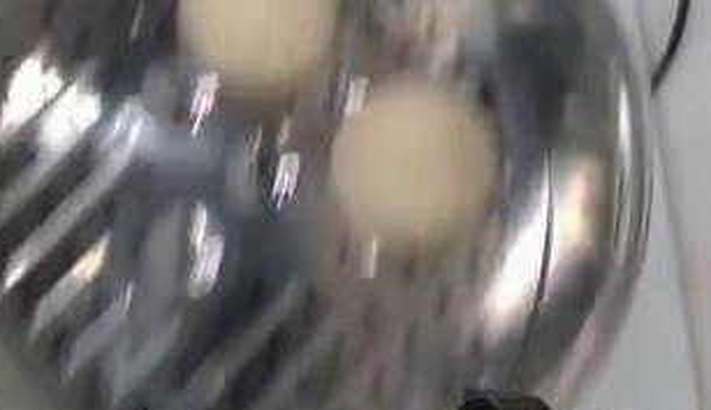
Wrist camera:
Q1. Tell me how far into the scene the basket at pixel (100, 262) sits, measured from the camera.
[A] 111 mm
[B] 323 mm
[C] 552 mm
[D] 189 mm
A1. B

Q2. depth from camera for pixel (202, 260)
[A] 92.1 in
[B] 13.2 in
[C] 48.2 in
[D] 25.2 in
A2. B

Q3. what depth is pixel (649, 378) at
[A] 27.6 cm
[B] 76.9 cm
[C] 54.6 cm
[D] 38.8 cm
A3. C

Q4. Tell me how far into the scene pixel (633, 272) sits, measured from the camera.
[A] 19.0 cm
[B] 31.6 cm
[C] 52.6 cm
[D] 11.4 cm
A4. B

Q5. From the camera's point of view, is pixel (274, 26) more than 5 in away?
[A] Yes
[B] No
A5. A

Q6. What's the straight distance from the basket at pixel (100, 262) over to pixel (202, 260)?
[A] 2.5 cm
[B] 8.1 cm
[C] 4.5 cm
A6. C

